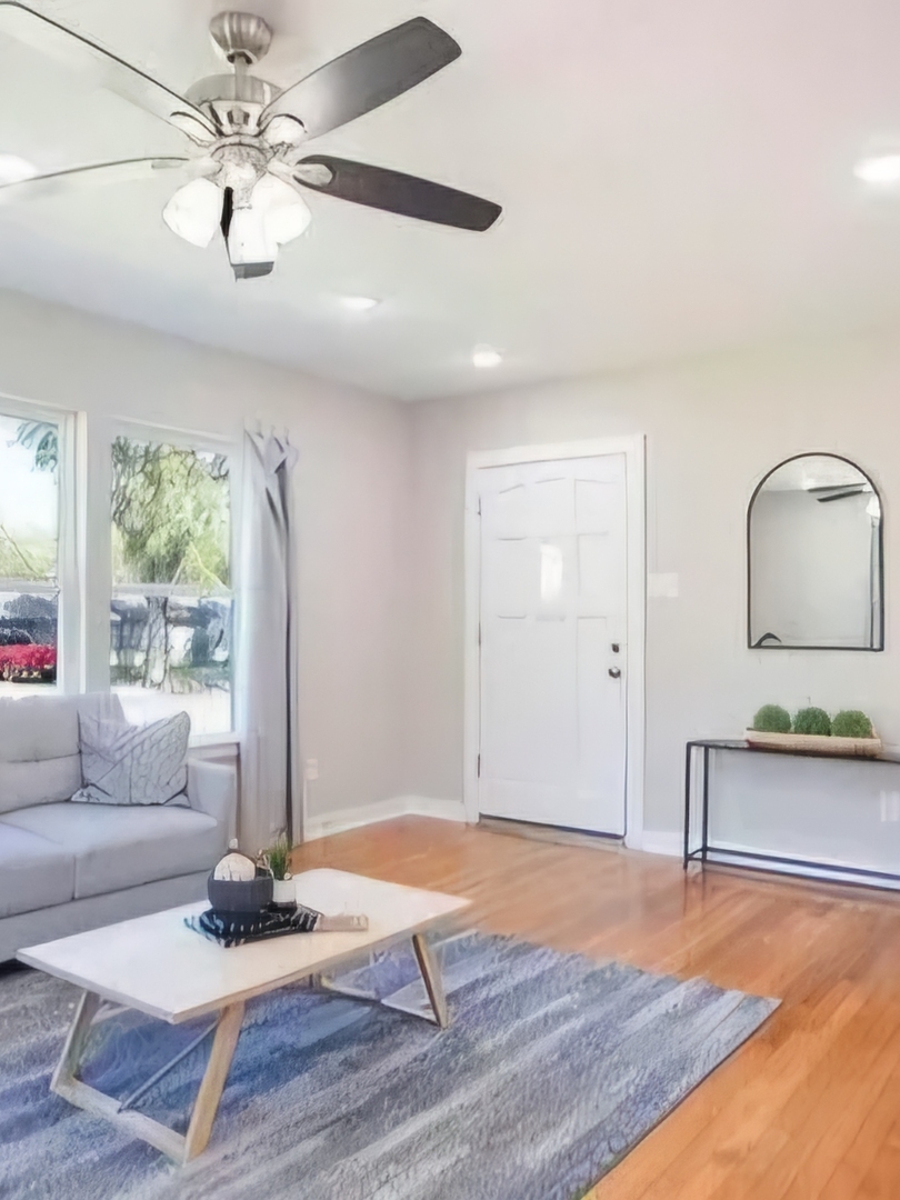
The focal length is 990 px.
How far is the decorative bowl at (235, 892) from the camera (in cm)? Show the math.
Endpoints: (207, 894), (273, 891)
True size ≈ 16.9 cm
Size in the image = √((273 - 207)² + (894 - 891)²) = 66 px
Depth = focal length × true size / size in the image = 990 × 16.9 / 66 = 253.5 cm
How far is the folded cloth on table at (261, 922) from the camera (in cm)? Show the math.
Endpoints: (186, 926), (322, 916)
True size ≈ 34.8 cm
Size in the image = √((322 - 186)² + (926 - 916)²) = 136 px
Depth = focal length × true size / size in the image = 990 × 34.8 / 136 = 253.3 cm
